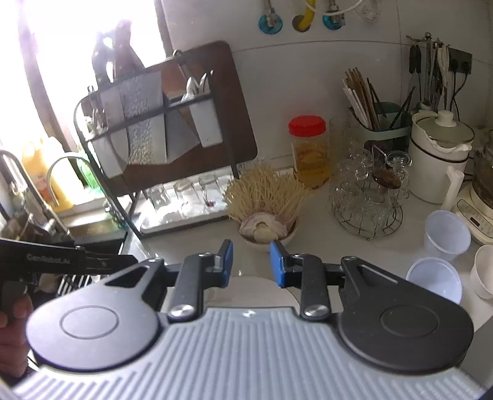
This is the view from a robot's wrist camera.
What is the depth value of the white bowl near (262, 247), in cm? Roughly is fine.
About 39 cm.
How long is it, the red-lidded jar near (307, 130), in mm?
Roughly 187 mm.
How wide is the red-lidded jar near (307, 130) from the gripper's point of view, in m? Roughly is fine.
Maybe 0.09 m.
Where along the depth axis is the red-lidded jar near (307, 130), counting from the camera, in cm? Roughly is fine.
50 cm, roughly.
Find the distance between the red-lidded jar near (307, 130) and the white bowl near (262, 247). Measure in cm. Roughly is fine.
That's roughly 28 cm.
